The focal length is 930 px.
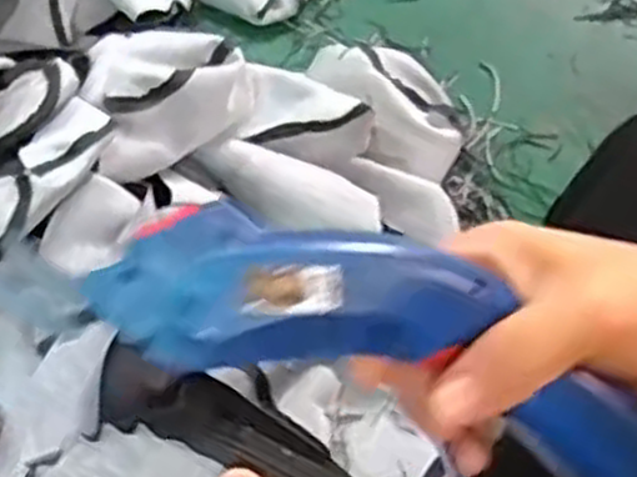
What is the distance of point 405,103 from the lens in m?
0.945

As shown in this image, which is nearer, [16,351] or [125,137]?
[16,351]

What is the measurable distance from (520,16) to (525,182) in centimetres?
21.3

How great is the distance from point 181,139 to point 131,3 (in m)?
0.244

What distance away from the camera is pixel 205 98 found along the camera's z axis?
30.44 inches

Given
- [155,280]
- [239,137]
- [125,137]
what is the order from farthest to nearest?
1. [239,137]
2. [125,137]
3. [155,280]

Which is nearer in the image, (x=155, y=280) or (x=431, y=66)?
(x=155, y=280)

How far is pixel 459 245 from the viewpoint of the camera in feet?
1.115

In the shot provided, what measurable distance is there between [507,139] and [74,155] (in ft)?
1.631

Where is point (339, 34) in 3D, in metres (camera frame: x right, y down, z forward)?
(0.022, -0.224, 1.014)

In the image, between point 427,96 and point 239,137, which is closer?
point 239,137

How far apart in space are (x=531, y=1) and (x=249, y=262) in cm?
84.4

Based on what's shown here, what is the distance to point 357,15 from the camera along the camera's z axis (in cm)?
102.2

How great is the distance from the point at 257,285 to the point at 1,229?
0.355 m

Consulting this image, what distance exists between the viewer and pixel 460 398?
0.305 metres

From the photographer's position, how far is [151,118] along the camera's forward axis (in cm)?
73.6

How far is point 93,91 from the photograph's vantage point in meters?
0.727

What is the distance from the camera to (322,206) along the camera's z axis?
0.780m

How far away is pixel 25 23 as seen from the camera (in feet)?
2.939

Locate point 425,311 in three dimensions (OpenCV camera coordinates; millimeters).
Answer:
(34, 23, 302)

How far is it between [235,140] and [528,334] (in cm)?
56.1

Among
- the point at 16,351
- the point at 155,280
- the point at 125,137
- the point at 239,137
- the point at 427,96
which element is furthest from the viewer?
the point at 427,96

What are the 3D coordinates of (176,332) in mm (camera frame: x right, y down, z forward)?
(-43, 28, 283)
